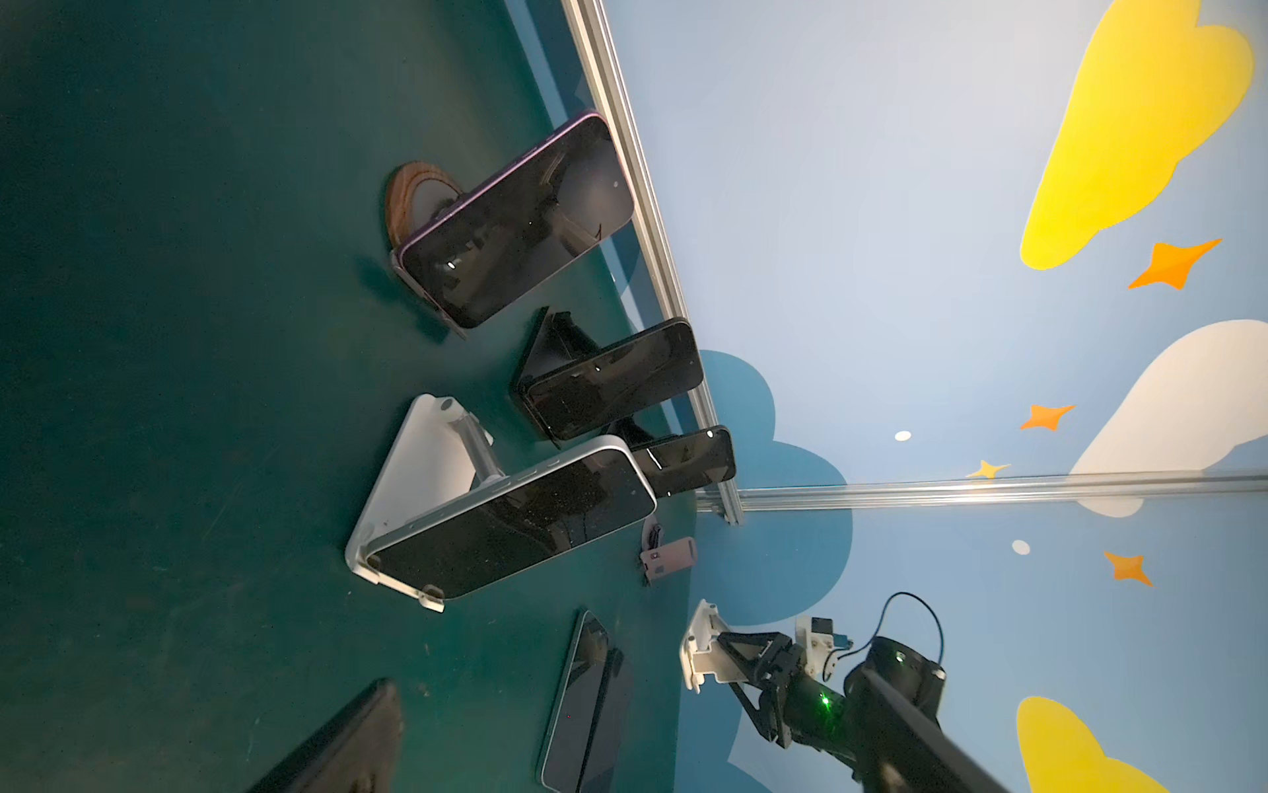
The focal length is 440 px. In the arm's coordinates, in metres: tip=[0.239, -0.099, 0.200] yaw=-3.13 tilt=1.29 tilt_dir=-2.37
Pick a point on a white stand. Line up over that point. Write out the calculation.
White stand: at (429, 472)
Spot straight below the gripper: (154, 621)
Offset right in the image ~ 0.112 m
Offset up in the image ~ 0.066 m
Image right, in the arm's axes = (cos(yaw), sin(yaw)) = (cos(-3.13), sin(-3.13)) = (-1.000, -0.012)
Image up, in the arm's axes = (-sin(yaw), cos(yaw)) = (0.012, -1.000)
Move = offset right * image right + offset up * image up = 0.112 * (-1.000, -0.012) + 0.066 * (0.012, -1.000) = (-0.111, -0.067) m
Target = tip + move = (0.239, -0.099) + (-0.111, -0.067) = (0.128, -0.166) m
Length of the move = sqrt((-0.111)**2 + (-0.067)**2) = 0.130 m
Lined up before the move (within 0.02 m)? 0.130 >= 0.02, so no
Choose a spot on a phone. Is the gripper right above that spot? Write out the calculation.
Phone: at (557, 202)
Spot straight below the gripper: (154, 621)
Offset right in the image ~ 0.096 m
Offset up in the image ~ 0.210 m
Image right, in the arm's axes = (cos(yaw), sin(yaw)) = (cos(-3.13), sin(-3.13)) = (-1.000, -0.012)
Image up, in the arm's axes = (-sin(yaw), cos(yaw)) = (0.012, -1.000)
Move = offset right * image right + offset up * image up = 0.096 * (-1.000, -0.012) + 0.210 * (0.012, -1.000) = (-0.093, -0.211) m
Target = tip + move = (0.239, -0.099) + (-0.093, -0.211) = (0.146, -0.310) m
Length of the move = sqrt((-0.093)**2 + (-0.211)**2) = 0.231 m
Lined up (within 0.02 m)? 0.231 >= 0.02, so no
